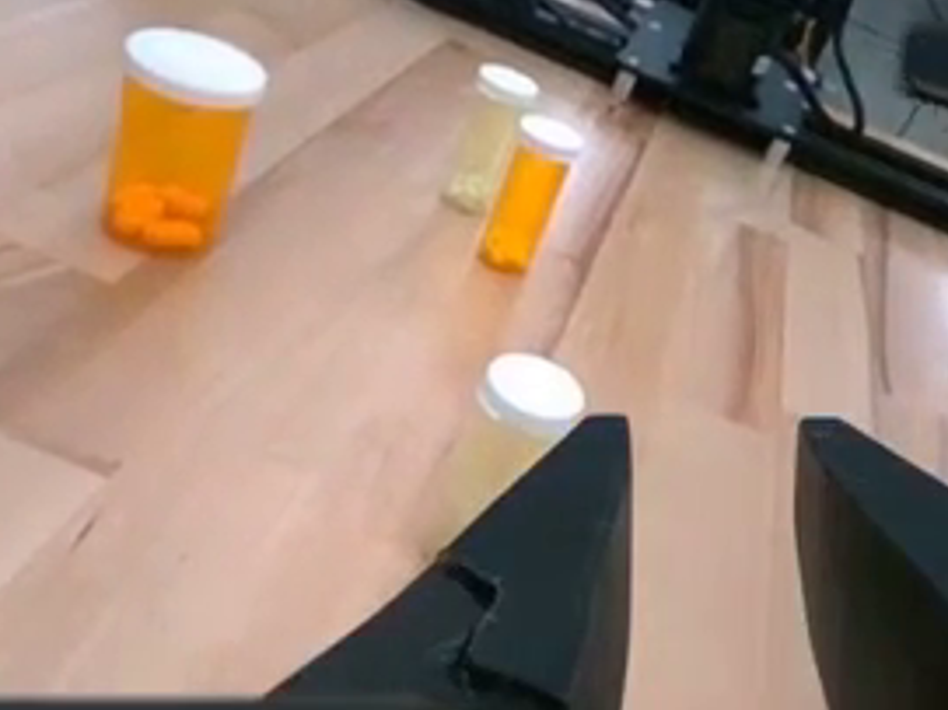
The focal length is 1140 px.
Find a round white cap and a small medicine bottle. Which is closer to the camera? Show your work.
Round white cap: pixel (505, 85), depth ≈ 49.0 cm
Small medicine bottle: pixel (194, 82), depth ≈ 37.0 cm
Compare the depths: 37.0 < 49.0
Closer: small medicine bottle
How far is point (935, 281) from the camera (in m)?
0.677
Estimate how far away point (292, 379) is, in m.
0.369
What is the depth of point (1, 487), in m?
0.286
